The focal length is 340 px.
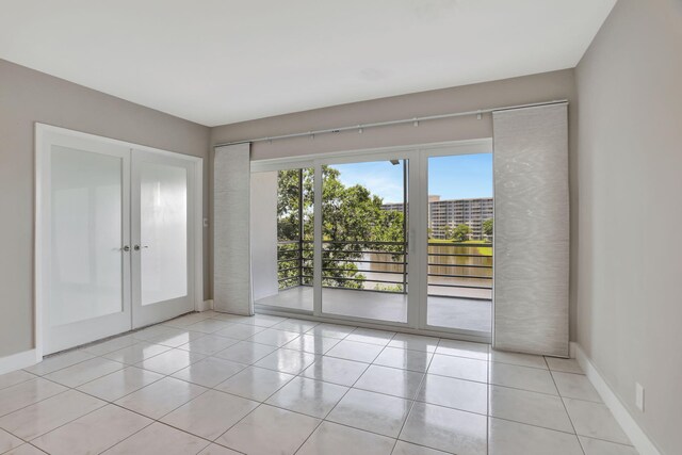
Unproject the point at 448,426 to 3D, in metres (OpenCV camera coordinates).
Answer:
(0.64, 1.19, 2.01)

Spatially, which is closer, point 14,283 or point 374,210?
point 14,283

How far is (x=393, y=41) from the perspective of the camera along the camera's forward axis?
2.49 metres

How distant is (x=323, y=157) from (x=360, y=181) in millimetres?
596

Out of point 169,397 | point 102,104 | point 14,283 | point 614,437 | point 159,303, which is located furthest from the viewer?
point 159,303

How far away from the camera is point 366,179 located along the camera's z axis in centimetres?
425

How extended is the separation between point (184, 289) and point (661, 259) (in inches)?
184

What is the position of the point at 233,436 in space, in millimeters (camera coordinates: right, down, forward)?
(-610, 1189, 1925)

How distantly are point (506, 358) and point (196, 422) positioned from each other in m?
2.54

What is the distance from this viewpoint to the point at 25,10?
2094mm

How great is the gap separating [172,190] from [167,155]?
0.44 metres

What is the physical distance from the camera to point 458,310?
13.3ft

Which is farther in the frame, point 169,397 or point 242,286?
point 242,286

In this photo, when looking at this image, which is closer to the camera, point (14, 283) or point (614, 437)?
point (614, 437)

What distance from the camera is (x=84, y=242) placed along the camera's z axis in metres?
3.37

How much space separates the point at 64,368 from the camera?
9.33ft

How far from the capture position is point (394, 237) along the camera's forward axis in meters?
4.27

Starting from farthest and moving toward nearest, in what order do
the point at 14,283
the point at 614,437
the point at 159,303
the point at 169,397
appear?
1. the point at 159,303
2. the point at 14,283
3. the point at 169,397
4. the point at 614,437

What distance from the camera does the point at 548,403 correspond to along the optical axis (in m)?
2.26

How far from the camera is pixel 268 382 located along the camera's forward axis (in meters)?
2.60

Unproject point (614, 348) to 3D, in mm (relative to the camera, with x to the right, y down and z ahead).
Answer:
(1754, 780, 2170)

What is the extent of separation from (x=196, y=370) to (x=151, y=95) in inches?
109

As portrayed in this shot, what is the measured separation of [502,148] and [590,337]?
5.63 ft
